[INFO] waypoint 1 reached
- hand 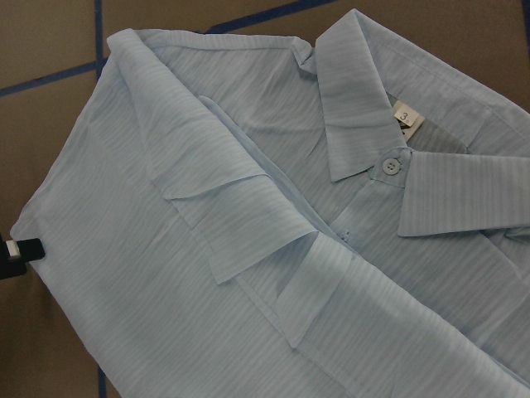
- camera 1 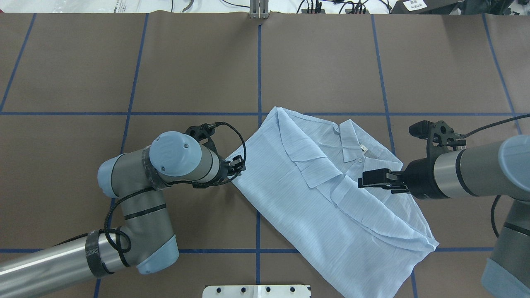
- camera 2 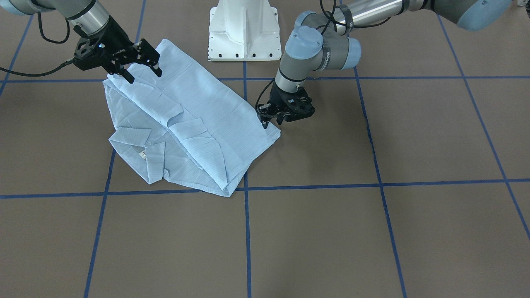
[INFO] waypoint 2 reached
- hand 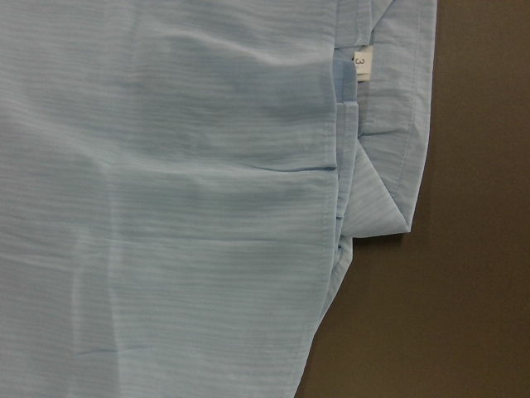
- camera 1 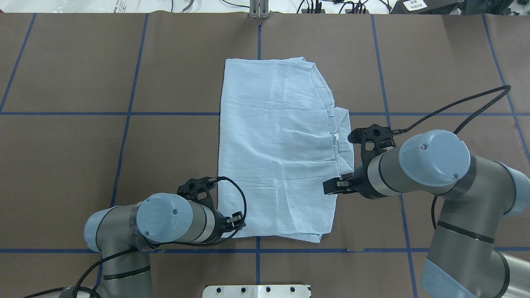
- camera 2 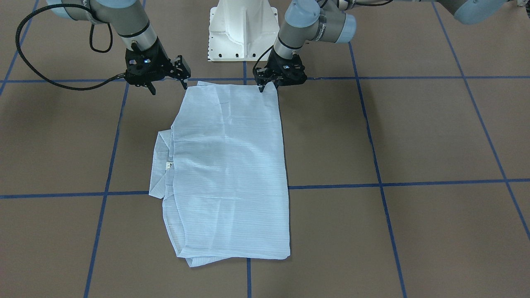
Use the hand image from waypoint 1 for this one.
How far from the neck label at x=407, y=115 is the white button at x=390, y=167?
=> 4.1 centimetres
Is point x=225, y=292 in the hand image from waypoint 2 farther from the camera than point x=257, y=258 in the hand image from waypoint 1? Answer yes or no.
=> no
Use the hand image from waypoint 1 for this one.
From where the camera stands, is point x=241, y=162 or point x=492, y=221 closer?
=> point x=492, y=221
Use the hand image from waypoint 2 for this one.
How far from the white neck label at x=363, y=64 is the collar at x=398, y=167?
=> 7.4 centimetres
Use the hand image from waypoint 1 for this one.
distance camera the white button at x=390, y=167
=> 29.2 centimetres
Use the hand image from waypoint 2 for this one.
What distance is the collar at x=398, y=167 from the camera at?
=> 25.3 centimetres
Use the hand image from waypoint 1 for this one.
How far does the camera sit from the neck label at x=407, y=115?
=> 29.0 centimetres
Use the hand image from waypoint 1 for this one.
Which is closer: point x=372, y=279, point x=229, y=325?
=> point x=372, y=279
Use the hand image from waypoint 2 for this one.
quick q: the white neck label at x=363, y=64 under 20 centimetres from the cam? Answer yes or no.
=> no
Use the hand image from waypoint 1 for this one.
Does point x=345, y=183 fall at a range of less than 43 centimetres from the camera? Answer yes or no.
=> yes
